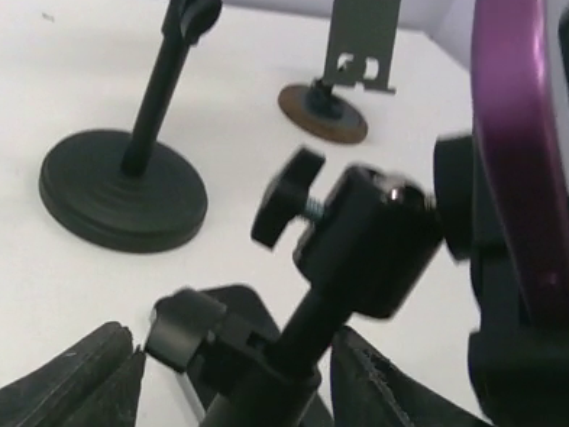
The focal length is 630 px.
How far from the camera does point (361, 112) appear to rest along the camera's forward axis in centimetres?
66.6

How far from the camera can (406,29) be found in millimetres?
952

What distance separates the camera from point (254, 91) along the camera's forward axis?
61.1 cm

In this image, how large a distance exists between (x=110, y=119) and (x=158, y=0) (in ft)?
0.829

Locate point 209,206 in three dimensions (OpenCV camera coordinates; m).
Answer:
(-0.055, -0.005, 0.451)

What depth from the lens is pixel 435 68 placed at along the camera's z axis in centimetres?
85.5

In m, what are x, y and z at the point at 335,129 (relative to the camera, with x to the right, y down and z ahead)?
(0.046, -0.077, 0.595)

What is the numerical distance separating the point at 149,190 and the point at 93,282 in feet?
0.267

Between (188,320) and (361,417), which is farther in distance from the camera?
(188,320)

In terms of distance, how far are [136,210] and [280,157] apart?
0.176 metres

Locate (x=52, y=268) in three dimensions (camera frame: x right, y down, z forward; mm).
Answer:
(-133, 31, 352)

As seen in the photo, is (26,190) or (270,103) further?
(270,103)

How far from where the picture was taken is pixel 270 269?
424 mm

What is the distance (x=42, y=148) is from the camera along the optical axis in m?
0.429

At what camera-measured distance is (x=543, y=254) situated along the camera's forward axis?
112 millimetres

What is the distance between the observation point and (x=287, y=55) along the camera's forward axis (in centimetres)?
70.2

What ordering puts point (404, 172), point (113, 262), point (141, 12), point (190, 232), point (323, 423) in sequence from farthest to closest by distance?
point (141, 12) → point (404, 172) → point (190, 232) → point (113, 262) → point (323, 423)

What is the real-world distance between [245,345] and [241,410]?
0.061 feet

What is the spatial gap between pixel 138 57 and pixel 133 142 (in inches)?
8.16

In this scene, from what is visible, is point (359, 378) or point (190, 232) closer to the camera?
point (359, 378)

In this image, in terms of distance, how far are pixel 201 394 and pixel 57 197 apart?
0.155 meters

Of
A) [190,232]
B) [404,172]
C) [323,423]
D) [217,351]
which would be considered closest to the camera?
[217,351]

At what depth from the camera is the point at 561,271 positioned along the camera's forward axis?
4.51 inches
